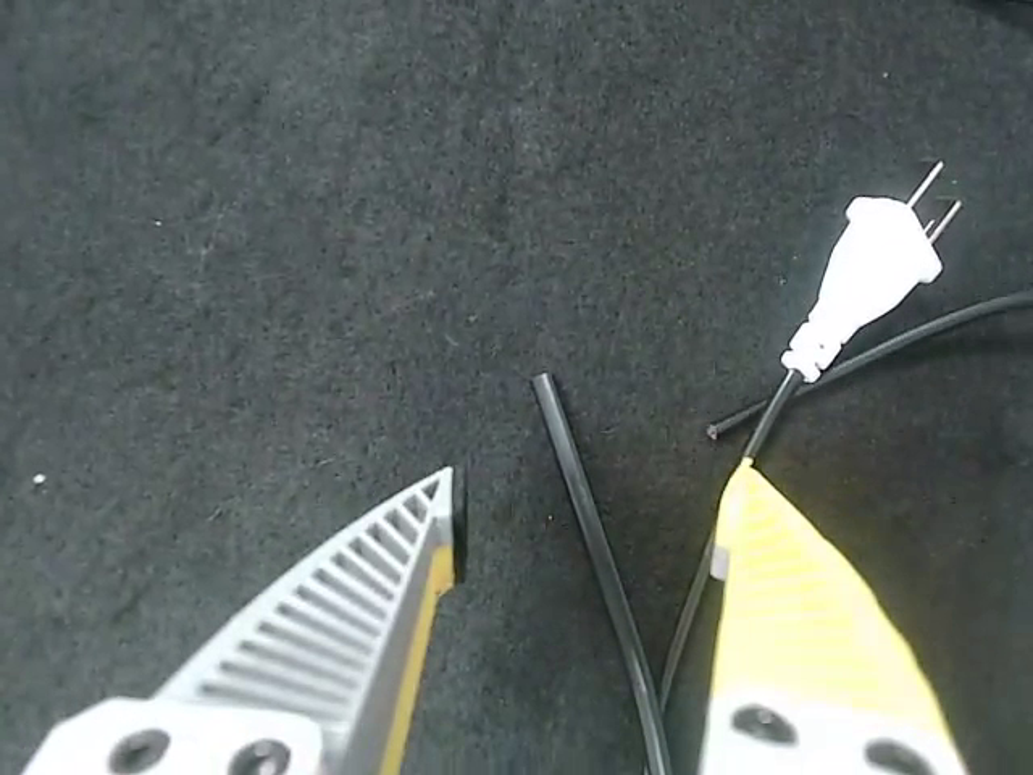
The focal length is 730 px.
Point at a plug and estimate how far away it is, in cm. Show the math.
Location: (874, 265)
Endpoints: (829, 253), (912, 289)
Size in the image = √((912 - 829)² + (289 - 253)²) = 90 px
Real size ≈ 2.0 cm
Depth = focal length × real size / size in the image = 730 × 2.0 / 90 = 16.2 cm
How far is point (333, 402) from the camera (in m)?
0.166
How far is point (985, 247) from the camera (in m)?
0.172
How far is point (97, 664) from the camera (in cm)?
15.8
